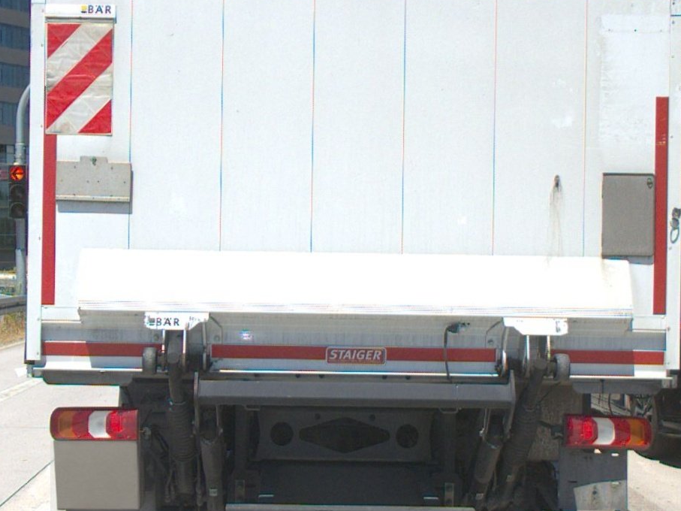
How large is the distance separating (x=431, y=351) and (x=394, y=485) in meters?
0.65

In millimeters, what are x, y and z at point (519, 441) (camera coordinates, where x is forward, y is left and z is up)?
(5830, -851, -845)

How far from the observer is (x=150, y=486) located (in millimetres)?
4967

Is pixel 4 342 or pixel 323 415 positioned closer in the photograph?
pixel 323 415

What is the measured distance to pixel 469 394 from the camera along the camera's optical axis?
6967mm

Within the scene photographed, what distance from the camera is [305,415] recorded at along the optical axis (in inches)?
199

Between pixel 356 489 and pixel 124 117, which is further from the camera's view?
pixel 356 489

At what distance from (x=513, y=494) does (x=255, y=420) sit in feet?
3.70

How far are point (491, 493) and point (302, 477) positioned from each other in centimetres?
83

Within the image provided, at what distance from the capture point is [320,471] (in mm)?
5198

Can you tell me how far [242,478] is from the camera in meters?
5.04

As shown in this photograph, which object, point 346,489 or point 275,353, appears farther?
point 346,489

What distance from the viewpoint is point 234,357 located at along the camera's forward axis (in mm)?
4618

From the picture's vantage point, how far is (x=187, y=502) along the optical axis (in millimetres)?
5077

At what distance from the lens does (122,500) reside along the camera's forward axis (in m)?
4.98

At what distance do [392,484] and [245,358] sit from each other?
964 millimetres

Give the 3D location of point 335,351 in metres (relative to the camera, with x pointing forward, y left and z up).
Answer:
(4.65, 0.02, -0.35)

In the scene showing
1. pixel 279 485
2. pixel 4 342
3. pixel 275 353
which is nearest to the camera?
pixel 275 353

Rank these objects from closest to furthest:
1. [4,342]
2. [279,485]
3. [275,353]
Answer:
[275,353] < [279,485] < [4,342]

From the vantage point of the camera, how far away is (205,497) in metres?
5.06

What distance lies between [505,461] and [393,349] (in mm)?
913

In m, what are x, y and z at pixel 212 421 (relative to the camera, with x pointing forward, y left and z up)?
(6.86, 0.73, -0.90)

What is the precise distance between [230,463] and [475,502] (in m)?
0.99
